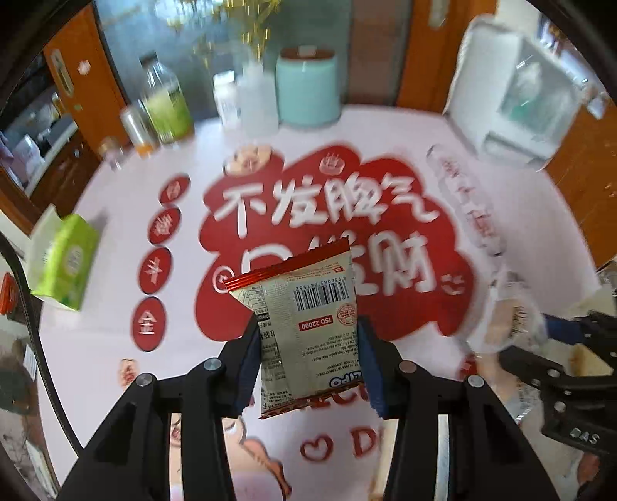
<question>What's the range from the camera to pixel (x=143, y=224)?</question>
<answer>Around 28.2 cm.</answer>
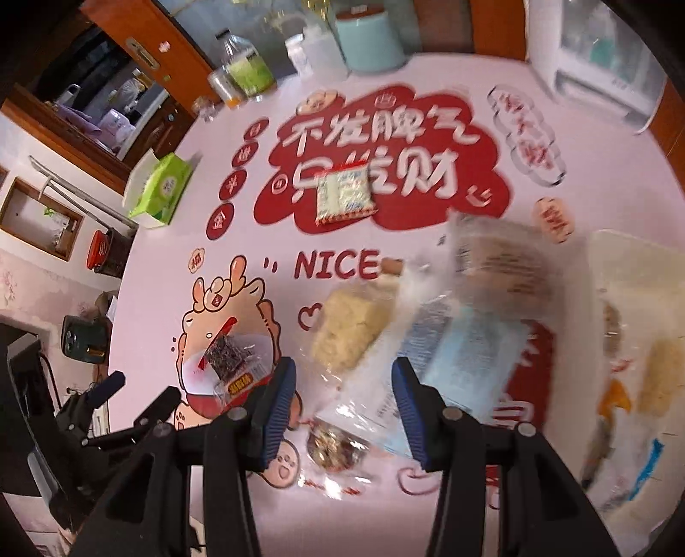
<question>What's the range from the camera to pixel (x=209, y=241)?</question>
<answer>Around 34.6 cm.</answer>
